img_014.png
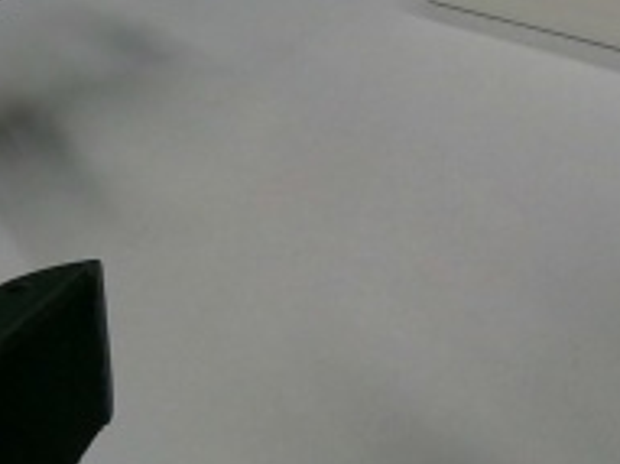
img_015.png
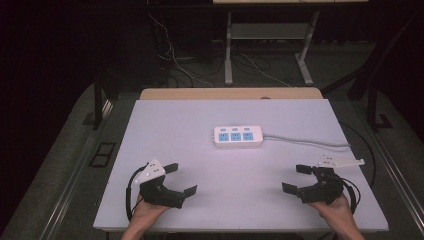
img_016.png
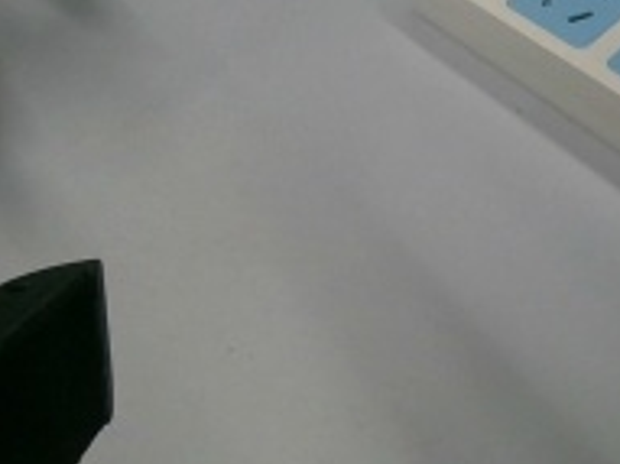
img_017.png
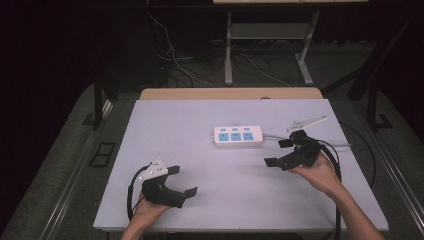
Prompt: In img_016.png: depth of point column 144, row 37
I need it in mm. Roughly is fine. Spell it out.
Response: Three hundred twenty millimetres

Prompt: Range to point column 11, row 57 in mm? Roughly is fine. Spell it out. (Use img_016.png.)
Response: Three hundred forty-three millimetres

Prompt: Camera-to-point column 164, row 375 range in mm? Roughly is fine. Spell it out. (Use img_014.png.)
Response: Two hundred thirty-five millimetres

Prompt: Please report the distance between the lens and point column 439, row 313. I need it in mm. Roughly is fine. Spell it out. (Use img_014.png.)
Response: Two hundred seven millimetres

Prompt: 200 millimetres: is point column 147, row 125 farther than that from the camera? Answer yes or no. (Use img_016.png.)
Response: Yes

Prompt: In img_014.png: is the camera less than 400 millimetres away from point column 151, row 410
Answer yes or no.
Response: Yes

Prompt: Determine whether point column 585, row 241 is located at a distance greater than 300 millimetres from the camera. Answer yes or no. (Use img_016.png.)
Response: No

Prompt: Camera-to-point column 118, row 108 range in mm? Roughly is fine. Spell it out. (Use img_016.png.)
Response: Three hundred two millimetres

